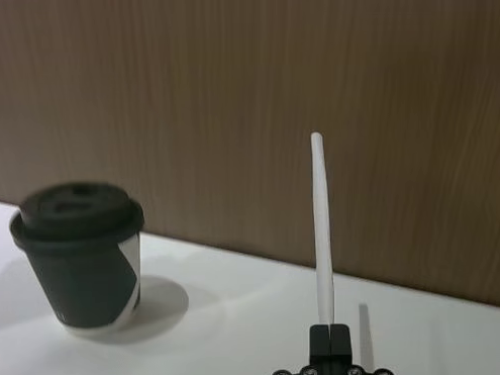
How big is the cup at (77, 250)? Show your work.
True size ≈ 11.7 cm
Edge pixels: (77, 183), (77, 332)
Size in pixels = 332 - 183 = 149 px
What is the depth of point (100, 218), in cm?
27.5
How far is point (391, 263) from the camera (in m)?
0.406
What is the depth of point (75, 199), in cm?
29.4
